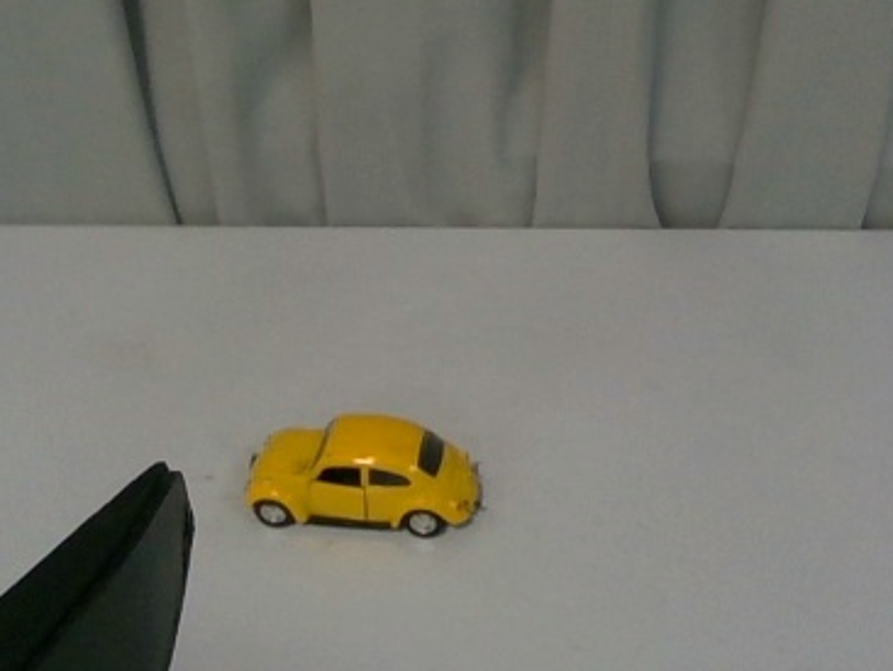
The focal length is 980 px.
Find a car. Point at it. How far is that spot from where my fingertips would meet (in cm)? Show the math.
Where the fingertips would meet: pixel (535, 471), depth ≈ 10.0 cm
Car: pixel (364, 472), depth ≈ 41.4 cm
Forward = object depth − fingertip depth = 41.4 − 10.0 = 31.4 cm
Right of the fingertips ≈ -4.8 cm
Down from the fingertips ≈ 7.1 cm
Distance = √(forward² + right² + down²) = √(31.4² + (-4.8)² + 7.1²) = 32.5 cm
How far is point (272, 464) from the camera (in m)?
0.426
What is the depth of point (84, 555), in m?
0.084
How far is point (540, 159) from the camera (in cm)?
63.1
